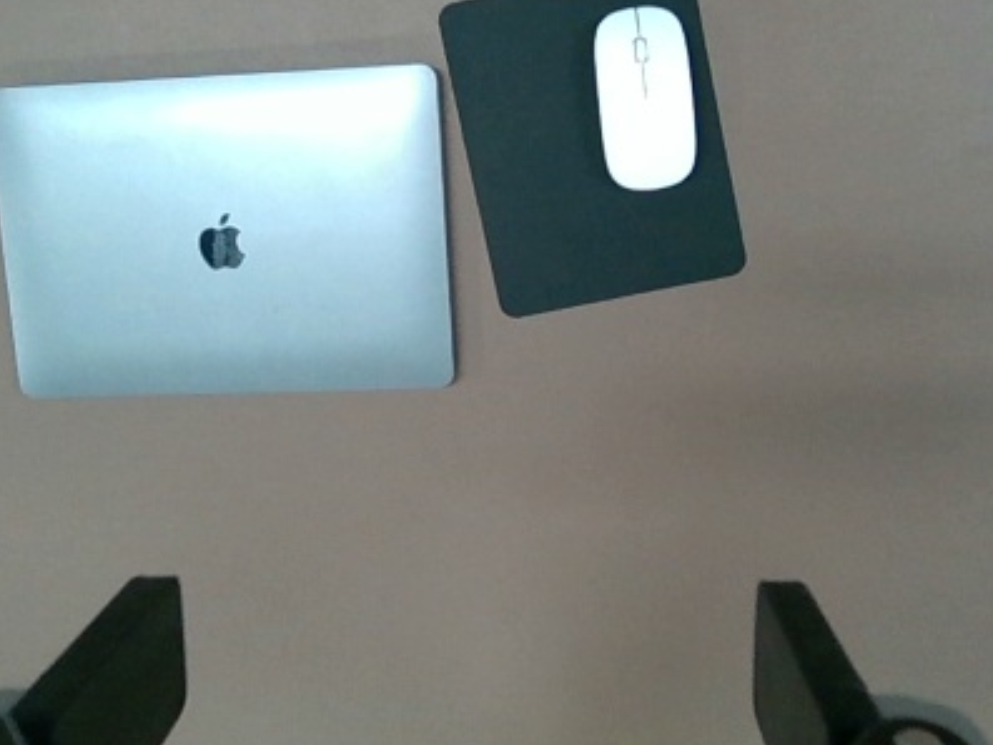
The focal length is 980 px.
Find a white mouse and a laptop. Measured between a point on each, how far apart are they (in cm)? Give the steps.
White mouse: pixel (640, 51), depth ≈ 59.6 cm
Laptop: pixel (216, 234), depth ≈ 64.7 cm
Offset across the image ≈ 29.8 cm
Depth offset = 64.7 − 59.6 = 5.1 cm
Straight-line distance = √(offset across the image² + depth offset²) = √(29.8² + 5.1²) = 30.2 cm
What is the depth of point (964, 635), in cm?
66.1
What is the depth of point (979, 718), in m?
0.668
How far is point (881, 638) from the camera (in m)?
0.665
